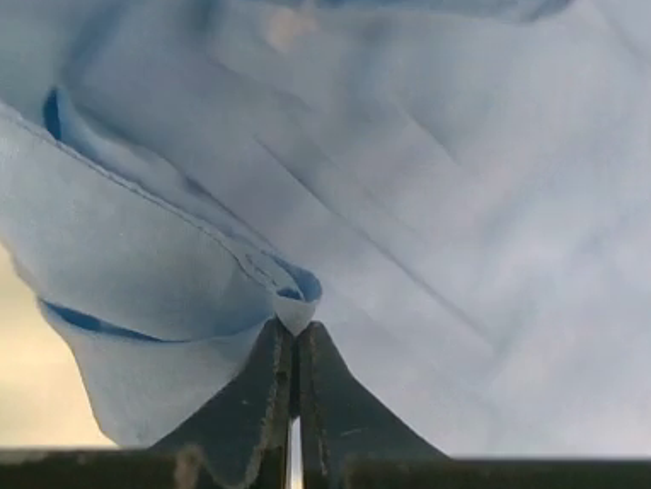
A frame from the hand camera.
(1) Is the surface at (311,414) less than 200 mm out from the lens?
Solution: Yep
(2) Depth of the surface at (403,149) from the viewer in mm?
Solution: ~250 mm
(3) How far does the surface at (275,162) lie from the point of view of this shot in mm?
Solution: ~241 mm
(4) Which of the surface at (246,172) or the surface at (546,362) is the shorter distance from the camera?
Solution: The surface at (246,172)
